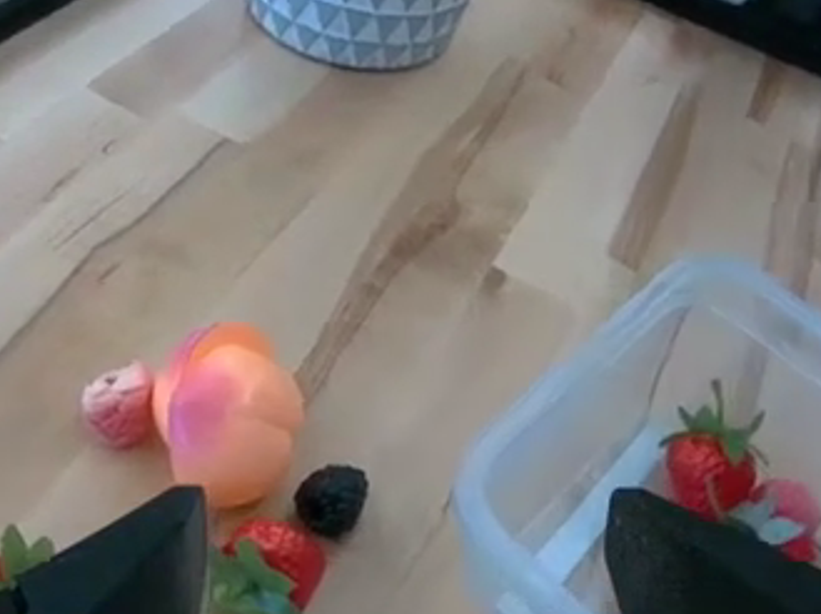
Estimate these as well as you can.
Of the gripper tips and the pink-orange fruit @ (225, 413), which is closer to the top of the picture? The pink-orange fruit @ (225, 413) is closer to the top edge than the gripper tips.
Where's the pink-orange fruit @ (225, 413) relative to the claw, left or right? Should be left.
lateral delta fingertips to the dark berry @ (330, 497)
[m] Should be 0.013 meters to the left.
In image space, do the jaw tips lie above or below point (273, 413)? In the 2D image, the jaw tips are below point (273, 413).
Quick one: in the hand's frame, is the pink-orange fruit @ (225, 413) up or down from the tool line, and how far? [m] Shift 0.046 meters down.
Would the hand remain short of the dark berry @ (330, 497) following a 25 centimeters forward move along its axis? No.
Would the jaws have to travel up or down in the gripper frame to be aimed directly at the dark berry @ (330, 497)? Move the gripper down.
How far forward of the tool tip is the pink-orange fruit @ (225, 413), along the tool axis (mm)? I'd say 152 millimeters.
